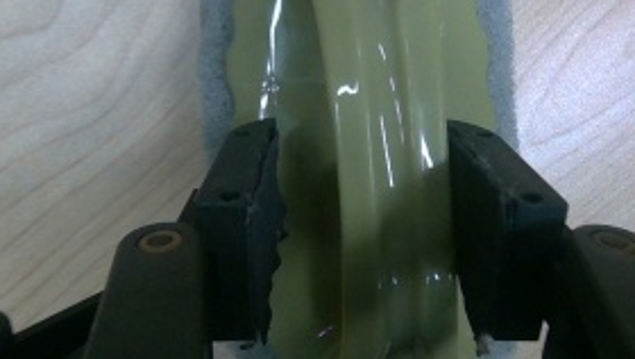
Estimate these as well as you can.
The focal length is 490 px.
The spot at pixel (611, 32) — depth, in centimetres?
Close to 14.3 cm.

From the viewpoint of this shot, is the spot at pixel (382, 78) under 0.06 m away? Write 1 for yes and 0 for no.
0

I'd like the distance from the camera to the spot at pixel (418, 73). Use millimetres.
92 mm or so.

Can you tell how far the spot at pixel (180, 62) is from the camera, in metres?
That's 0.140 m.

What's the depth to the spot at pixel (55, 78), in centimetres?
The camera is 14.0 cm from the spot at pixel (55, 78).

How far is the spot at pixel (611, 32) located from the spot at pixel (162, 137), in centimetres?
I'd say 13.6 cm.

